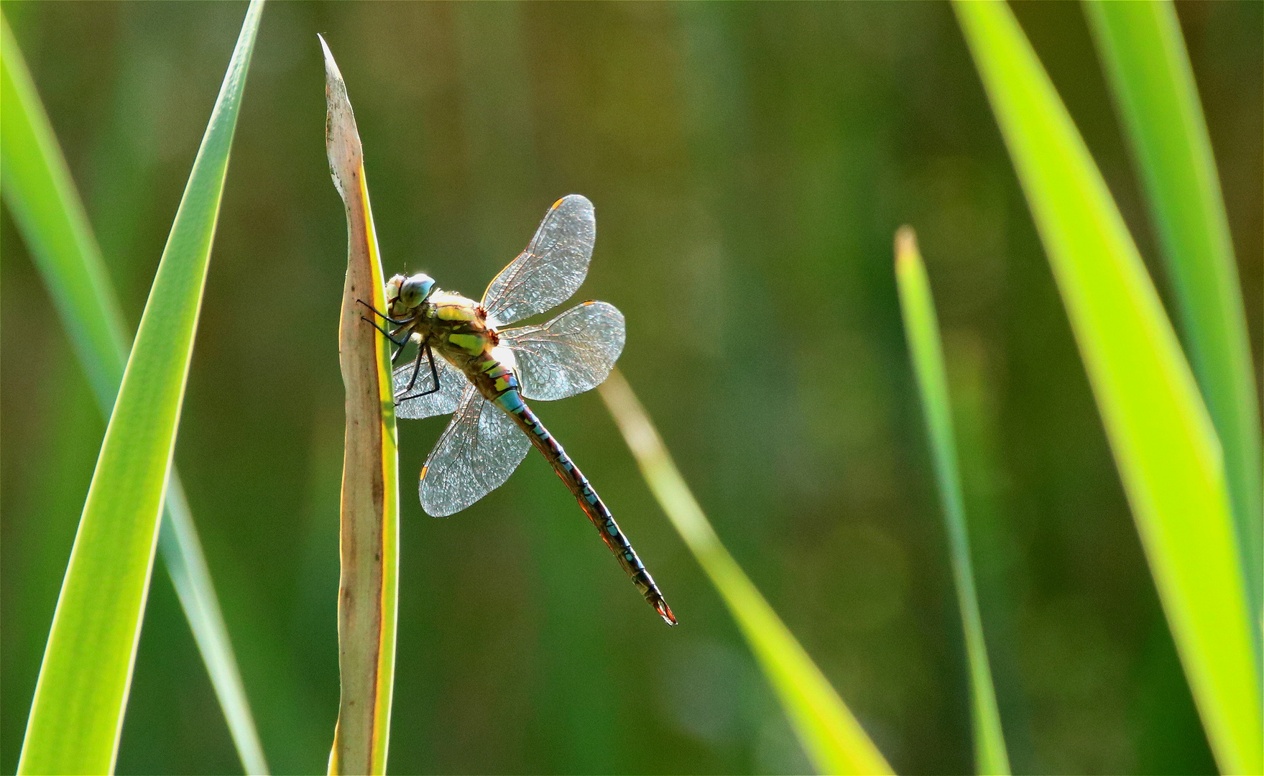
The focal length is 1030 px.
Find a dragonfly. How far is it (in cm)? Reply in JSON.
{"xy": [509, 373], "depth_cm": 14.3}
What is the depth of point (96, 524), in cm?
7.7
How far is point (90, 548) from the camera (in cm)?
7.7
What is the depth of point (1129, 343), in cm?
9.8
